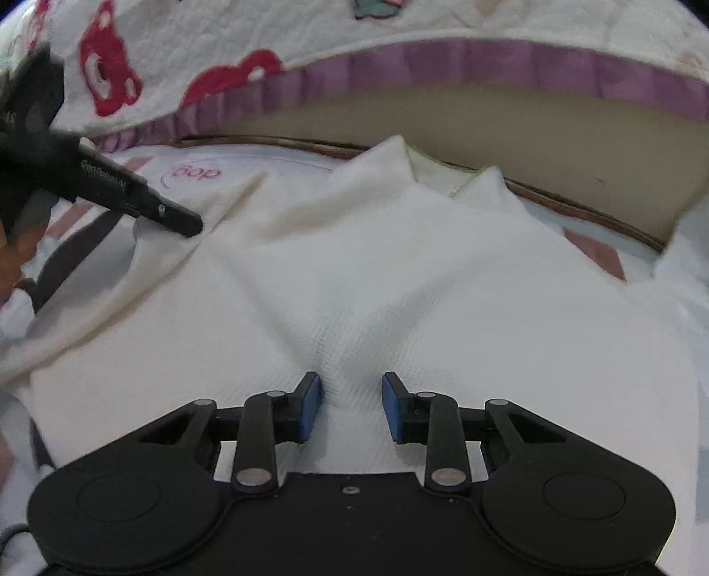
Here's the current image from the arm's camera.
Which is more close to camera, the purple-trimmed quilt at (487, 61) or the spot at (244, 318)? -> spot at (244, 318)
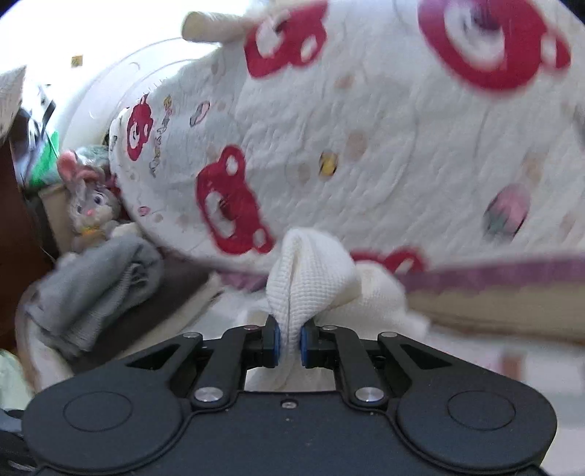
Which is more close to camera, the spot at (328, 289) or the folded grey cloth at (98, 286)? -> spot at (328, 289)
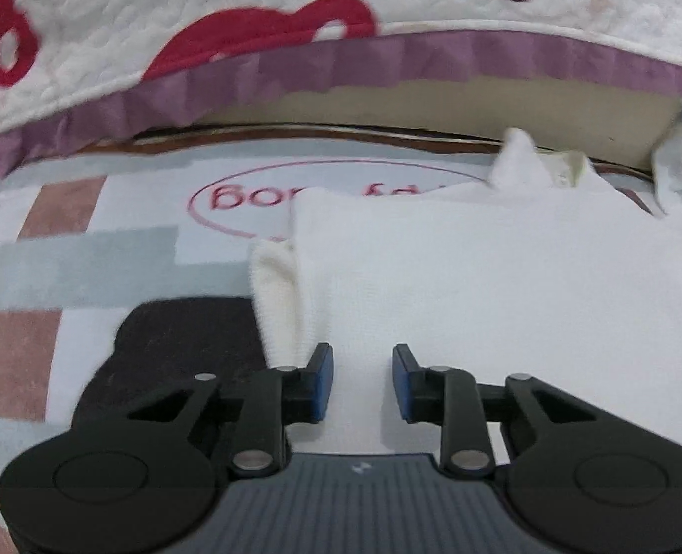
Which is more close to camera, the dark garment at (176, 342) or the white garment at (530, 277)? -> dark garment
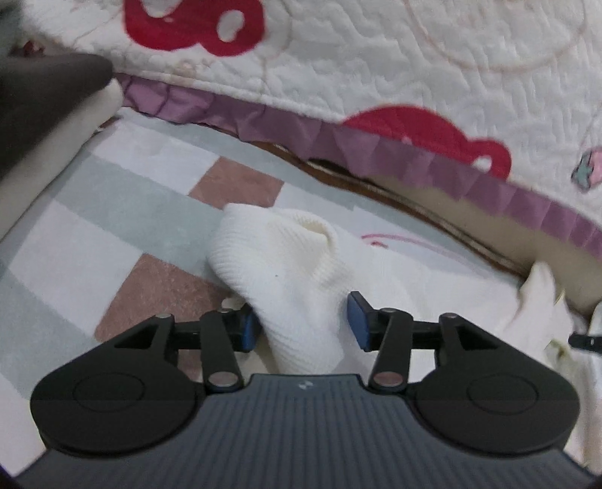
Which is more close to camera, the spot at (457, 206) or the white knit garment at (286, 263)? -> white knit garment at (286, 263)
